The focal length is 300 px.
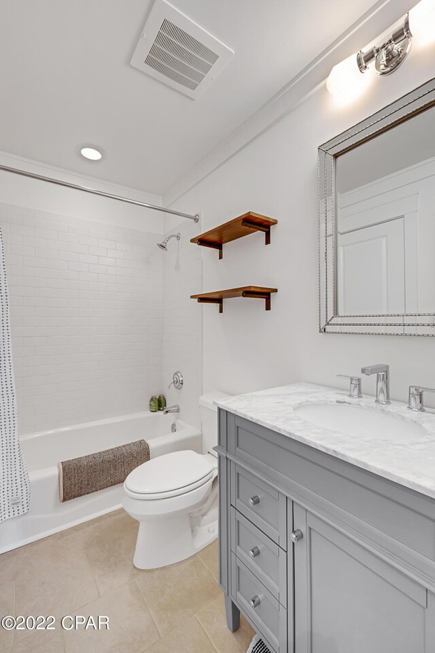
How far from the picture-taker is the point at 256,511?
1.00 metres

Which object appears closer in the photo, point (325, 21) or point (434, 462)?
point (434, 462)

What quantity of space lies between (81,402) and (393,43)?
281cm

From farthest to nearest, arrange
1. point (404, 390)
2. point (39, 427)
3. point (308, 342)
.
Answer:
1. point (39, 427)
2. point (308, 342)
3. point (404, 390)

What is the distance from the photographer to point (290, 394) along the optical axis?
1.25 meters

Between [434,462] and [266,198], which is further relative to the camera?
[266,198]

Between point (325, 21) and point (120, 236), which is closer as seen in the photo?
point (325, 21)

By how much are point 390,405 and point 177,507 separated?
1.07m

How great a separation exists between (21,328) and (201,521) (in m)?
1.84

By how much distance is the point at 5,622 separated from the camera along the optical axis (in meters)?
1.24

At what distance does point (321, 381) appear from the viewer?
141 centimetres

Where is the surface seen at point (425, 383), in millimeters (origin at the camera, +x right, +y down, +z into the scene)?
(736, 200, 1068)

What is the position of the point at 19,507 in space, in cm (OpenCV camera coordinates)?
(-105, 96, 160)

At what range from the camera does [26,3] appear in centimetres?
117

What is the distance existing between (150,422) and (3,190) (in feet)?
7.00

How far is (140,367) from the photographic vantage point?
2.80 metres

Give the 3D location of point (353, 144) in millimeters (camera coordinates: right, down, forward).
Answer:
(569, -759, 1264)

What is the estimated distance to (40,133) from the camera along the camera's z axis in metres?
1.95

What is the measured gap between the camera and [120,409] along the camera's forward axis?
269cm

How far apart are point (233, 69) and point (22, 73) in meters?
1.04

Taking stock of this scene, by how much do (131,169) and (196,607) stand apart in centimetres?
274

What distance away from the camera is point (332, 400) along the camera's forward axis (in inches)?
45.2

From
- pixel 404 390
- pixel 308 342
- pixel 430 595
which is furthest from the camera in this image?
pixel 308 342
